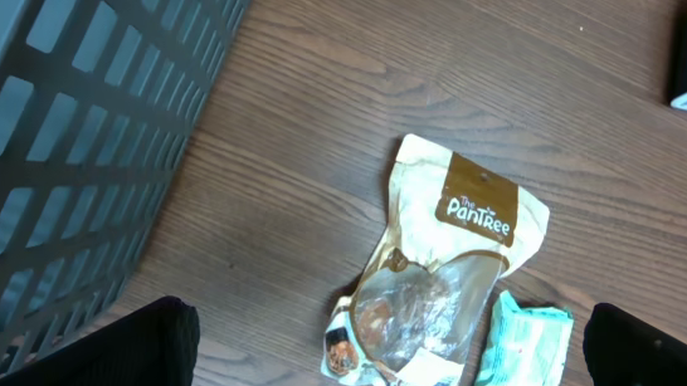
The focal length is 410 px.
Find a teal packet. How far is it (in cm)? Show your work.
Location: (519, 376)
Opposite edges: (488, 345), (563, 364)
Size in the image = sqrt((563 - 488)^2 + (364 - 345)^2) = 77 px
True size: about 7.1 cm
Depth = focal length * true size / size in the image = 410 * 7.1 / 77 = 37.8 cm
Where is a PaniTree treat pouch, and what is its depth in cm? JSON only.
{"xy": [466, 228], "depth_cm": 33.2}
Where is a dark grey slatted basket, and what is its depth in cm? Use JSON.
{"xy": [113, 20], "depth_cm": 16.5}
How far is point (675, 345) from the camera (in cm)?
7.2
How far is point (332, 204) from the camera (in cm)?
36.6
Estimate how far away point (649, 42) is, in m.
0.415
